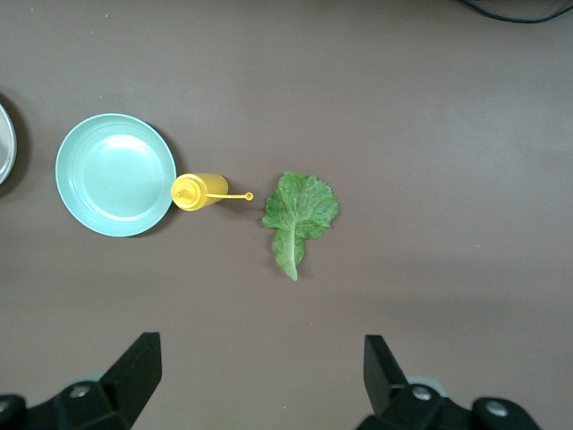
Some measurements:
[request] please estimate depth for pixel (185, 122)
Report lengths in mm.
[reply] I'd say 569 mm.
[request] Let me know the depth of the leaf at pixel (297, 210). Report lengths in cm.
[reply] I'd estimate 56.8 cm.
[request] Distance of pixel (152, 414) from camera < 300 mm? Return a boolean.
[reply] False
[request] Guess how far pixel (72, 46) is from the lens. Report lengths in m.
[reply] Maybe 0.558 m.
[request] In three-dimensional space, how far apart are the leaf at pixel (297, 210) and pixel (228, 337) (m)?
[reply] Somewhere around 0.261 m.
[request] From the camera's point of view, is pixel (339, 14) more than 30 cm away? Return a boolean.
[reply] True
